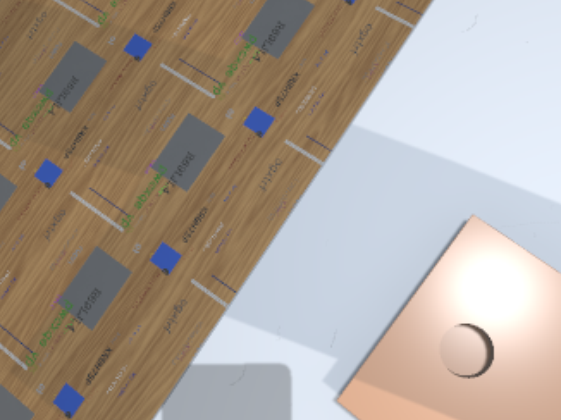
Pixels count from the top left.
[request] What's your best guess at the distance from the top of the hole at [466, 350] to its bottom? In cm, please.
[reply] 1.9cm
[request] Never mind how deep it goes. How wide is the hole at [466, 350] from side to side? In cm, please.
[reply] 3.2cm
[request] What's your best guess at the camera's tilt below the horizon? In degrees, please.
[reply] 74 degrees
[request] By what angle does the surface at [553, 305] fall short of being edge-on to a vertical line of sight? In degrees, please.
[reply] 90 degrees
